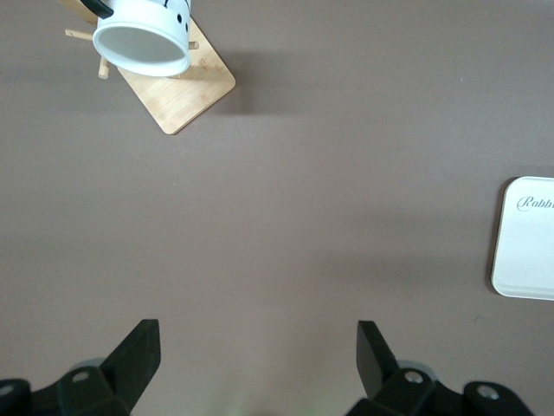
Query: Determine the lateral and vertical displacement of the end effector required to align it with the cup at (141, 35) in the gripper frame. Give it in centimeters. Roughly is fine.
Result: left 13 centimeters, then up 22 centimeters
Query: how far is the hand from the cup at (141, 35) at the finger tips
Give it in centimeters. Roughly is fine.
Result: around 31 centimeters
